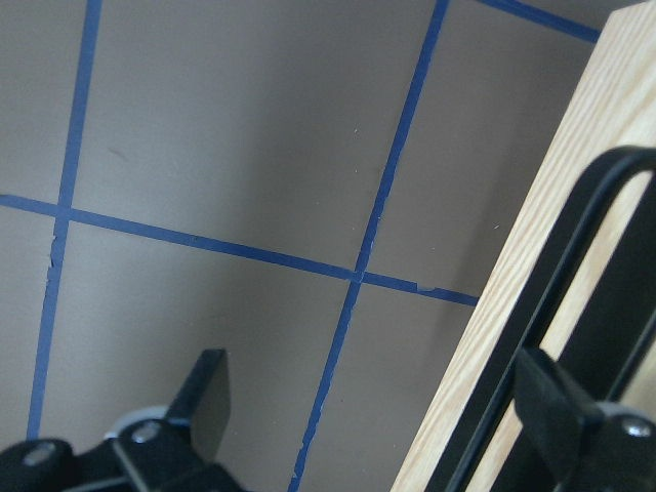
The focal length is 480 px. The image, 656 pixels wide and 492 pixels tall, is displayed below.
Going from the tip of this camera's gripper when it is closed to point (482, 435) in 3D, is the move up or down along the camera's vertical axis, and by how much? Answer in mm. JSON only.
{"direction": "down", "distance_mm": 24}

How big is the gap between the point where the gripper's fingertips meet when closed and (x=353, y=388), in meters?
0.295

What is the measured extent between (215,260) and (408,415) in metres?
0.232

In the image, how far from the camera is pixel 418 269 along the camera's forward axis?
1.357 ft

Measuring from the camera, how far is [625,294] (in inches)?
5.56

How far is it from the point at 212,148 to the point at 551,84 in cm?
27.3

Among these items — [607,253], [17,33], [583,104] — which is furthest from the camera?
[17,33]

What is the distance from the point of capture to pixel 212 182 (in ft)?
1.230

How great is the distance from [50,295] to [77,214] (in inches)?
2.85

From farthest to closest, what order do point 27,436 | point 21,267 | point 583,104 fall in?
point 27,436 → point 21,267 → point 583,104

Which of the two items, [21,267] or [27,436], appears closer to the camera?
[21,267]

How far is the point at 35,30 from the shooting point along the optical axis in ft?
1.093

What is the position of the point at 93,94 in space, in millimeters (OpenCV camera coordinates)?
(-177, -109, 349)

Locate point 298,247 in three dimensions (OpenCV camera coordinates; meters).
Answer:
(-0.031, 0.003, 0.397)

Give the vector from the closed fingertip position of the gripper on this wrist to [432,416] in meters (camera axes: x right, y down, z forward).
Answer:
(0.046, 0.065, 0.130)

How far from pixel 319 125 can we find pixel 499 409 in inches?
10.66

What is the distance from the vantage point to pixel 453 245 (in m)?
0.411

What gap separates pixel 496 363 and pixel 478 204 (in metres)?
0.266

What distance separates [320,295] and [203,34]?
222 mm

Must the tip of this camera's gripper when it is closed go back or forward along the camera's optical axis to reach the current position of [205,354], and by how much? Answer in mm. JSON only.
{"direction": "back", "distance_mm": 21}

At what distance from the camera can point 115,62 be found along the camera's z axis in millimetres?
344

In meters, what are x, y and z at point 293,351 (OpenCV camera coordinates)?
(-0.038, 0.094, 0.422)

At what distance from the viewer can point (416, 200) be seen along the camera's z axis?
397mm

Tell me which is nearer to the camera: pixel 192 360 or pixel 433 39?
pixel 433 39

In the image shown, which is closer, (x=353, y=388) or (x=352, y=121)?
(x=352, y=121)

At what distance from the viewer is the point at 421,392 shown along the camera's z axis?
44.8cm

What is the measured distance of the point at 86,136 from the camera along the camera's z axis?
35.6 cm
